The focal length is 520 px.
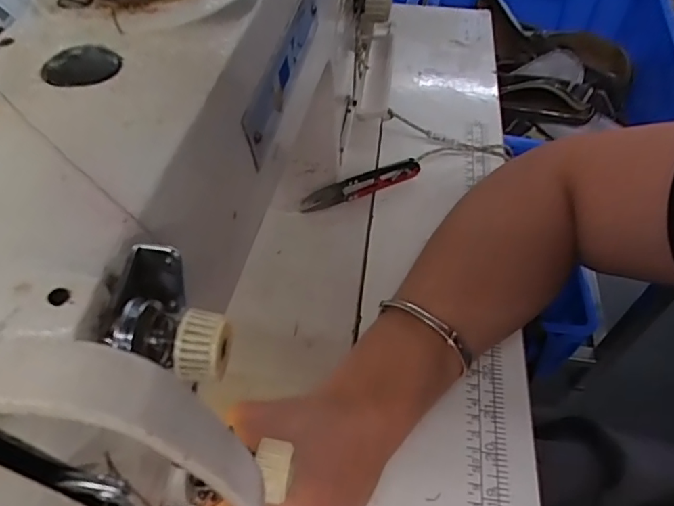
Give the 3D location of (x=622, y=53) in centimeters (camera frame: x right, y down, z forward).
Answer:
(44.8, -31.3, 81.6)

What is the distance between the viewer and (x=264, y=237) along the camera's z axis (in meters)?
0.394

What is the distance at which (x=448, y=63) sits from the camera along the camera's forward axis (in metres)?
0.607

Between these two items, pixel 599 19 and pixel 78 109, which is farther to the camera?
pixel 599 19

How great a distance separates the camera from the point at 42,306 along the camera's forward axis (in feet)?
0.337

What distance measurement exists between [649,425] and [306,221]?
1.016 metres

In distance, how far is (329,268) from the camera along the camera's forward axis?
15.16 inches

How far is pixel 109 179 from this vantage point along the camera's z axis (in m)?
0.126

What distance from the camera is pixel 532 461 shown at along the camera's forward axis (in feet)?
0.999

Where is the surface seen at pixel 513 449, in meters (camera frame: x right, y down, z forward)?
(0.105, 0.116, 0.308)

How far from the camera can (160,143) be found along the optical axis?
0.459 ft

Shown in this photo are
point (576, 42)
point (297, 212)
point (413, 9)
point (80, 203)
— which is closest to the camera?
point (80, 203)

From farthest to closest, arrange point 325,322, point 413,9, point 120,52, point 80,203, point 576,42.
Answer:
point 576,42 → point 413,9 → point 325,322 → point 120,52 → point 80,203

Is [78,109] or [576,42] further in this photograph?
[576,42]

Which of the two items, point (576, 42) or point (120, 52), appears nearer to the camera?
point (120, 52)

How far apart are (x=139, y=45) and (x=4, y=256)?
0.081m

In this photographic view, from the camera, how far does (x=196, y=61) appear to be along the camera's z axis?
0.162 meters

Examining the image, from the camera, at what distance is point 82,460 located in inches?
4.30

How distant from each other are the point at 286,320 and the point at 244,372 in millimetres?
45

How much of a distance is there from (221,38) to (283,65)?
0.146 ft

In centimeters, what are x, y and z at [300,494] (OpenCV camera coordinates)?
(-1.6, 10.2, 22.0)

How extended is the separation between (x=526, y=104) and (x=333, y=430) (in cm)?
62.1

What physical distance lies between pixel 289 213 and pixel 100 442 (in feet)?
1.016
